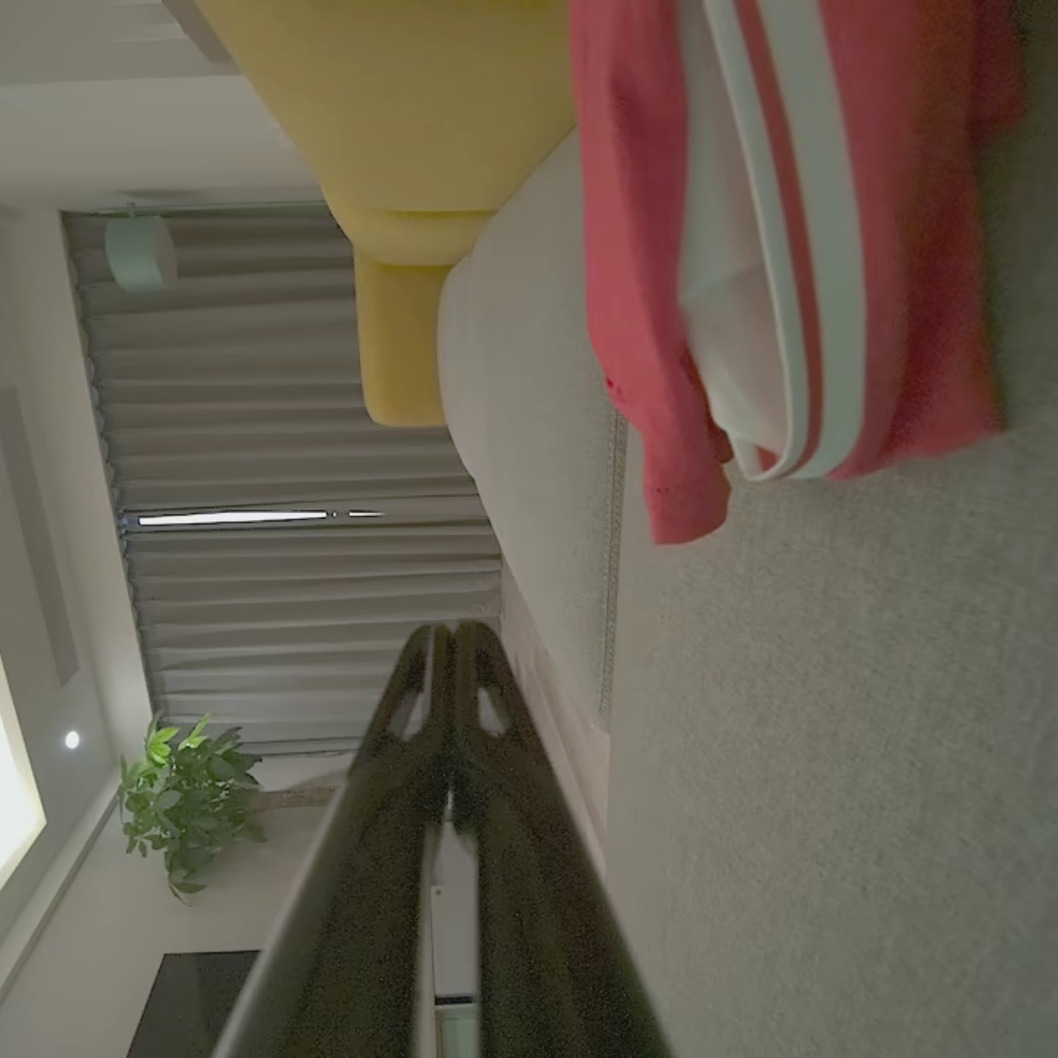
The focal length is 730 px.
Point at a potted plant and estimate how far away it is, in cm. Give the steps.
Position in the image: (188, 800)
Opposite edges: (121, 813), (254, 802)
Apparent size = sqrt((254 - 121)^2 + (813 - 802)^2) = 133 px
True size: about 62.1 cm
Distance from the camera = focal length * true size / apparent size = 730 * 62.1 / 133 = 340.8 cm
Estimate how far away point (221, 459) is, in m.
3.700
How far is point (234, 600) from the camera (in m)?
3.986
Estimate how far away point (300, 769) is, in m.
4.237
